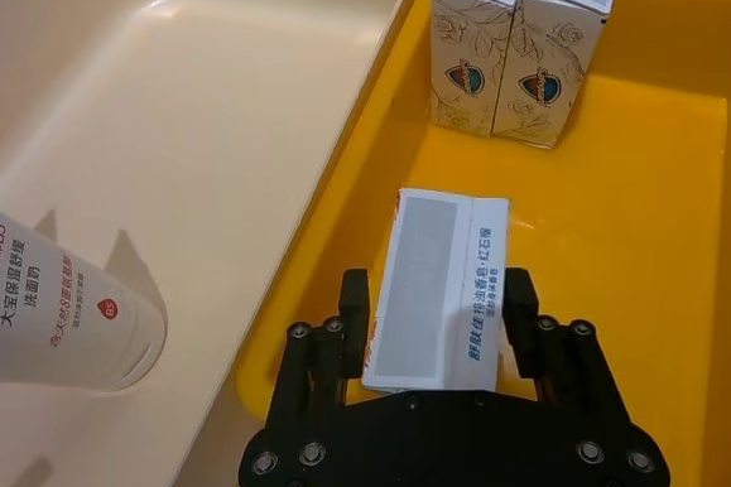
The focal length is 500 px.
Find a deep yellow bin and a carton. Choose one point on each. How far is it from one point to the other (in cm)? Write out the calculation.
Deep yellow bin: at (658, 226), depth: about 24.7 cm
Carton: at (562, 11), depth: about 19.1 cm
Difference in the image plane: about 10.9 cm
Depth difference = 24.7 - 19.1 = 5.6 cm
Total distance = sqrt(difference in the image plane^2 + depth difference^2) = sqrt(10.9^2 + 5.6^2) = 12.3 cm
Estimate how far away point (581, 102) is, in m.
0.286
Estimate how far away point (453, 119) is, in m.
0.274
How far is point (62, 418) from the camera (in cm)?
23.6
